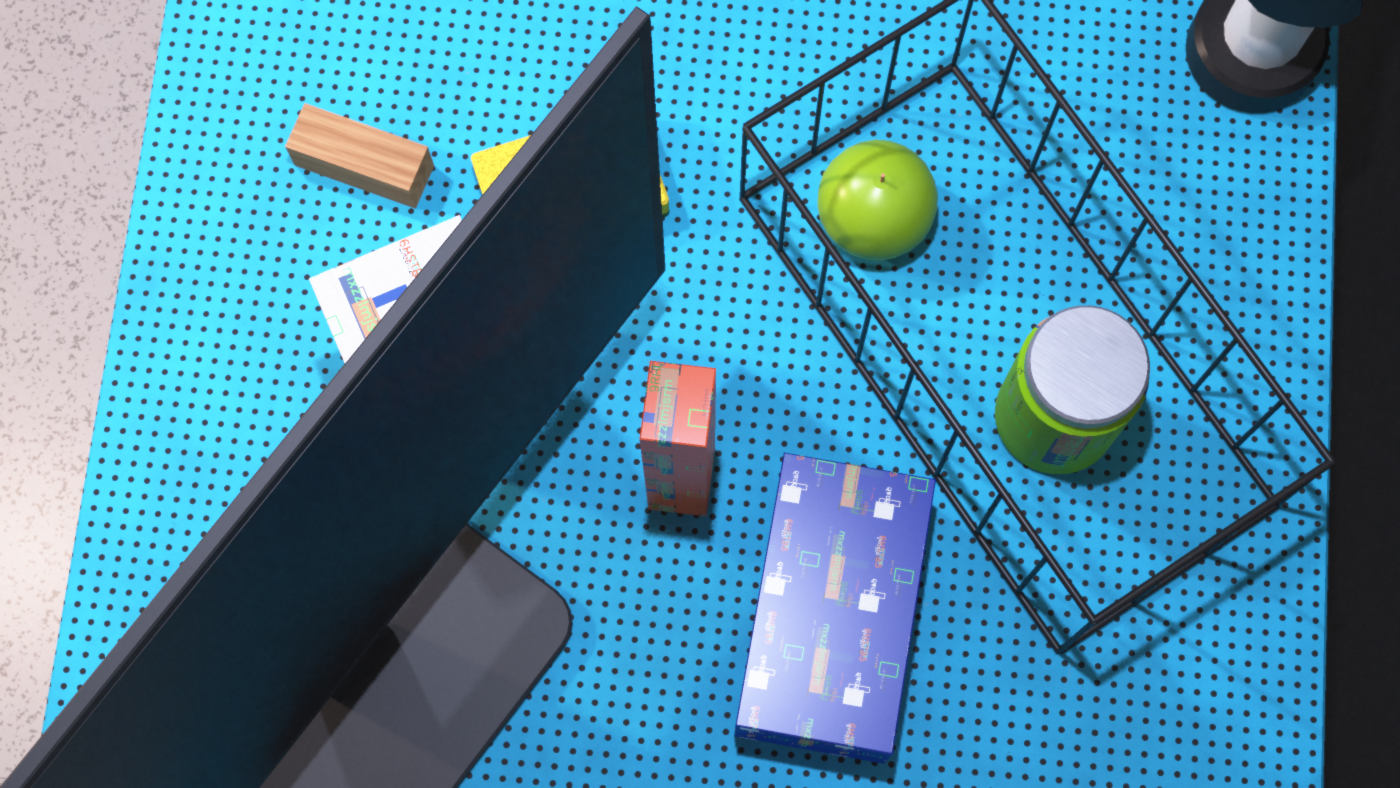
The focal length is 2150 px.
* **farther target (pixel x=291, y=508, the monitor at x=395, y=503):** monitor at x=395, y=503
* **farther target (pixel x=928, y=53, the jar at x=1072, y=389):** pixel x=928, y=53
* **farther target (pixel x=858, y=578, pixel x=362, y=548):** pixel x=858, y=578
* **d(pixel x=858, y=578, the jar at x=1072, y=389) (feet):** 0.6
